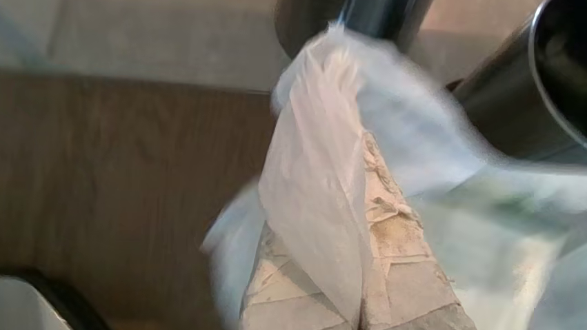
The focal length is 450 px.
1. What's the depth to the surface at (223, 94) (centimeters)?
73.3 cm
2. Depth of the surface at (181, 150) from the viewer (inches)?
27.7 in
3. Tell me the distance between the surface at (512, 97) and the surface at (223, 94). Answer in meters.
0.439 m
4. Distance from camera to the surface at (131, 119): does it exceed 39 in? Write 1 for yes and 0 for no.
0
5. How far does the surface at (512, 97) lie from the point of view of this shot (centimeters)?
46.6 cm
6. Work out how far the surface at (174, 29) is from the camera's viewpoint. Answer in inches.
29.9 in
